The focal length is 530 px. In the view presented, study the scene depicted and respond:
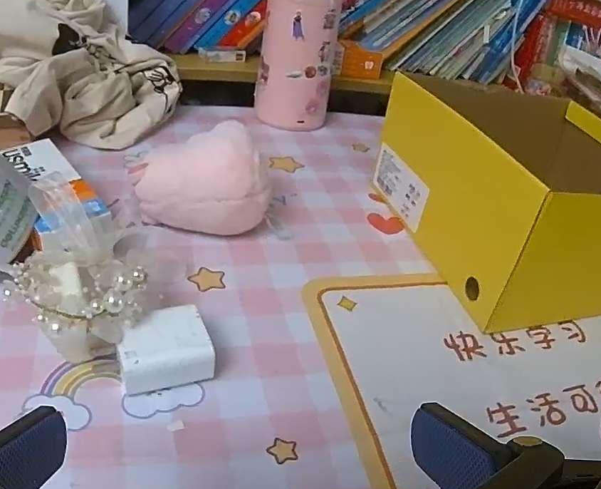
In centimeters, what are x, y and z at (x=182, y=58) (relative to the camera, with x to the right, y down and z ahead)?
(-15.1, -24.8, 66.4)

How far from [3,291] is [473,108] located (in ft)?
1.49

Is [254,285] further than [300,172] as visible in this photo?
No

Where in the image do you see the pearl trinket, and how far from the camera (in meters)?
[83, 299], 0.271 meters

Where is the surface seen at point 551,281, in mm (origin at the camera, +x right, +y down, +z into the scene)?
(184, 24, 359)

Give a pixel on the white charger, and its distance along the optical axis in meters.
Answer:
(165, 351), 0.274 meters

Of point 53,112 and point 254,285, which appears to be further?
point 53,112

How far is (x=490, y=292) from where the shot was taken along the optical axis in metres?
0.36

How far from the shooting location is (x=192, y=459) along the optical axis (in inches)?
9.90

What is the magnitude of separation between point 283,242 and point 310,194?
8.9cm

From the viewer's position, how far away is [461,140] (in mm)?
385

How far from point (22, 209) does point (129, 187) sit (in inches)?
5.86

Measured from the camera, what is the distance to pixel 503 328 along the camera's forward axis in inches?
14.72

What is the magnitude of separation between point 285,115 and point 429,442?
52.2 cm

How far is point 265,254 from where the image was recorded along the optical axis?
40.5 centimetres

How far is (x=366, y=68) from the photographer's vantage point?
70.1 cm

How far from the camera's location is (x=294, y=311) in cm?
36.0

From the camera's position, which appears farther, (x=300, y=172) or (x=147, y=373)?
(x=300, y=172)

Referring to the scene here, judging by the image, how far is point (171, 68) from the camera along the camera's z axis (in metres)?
0.60
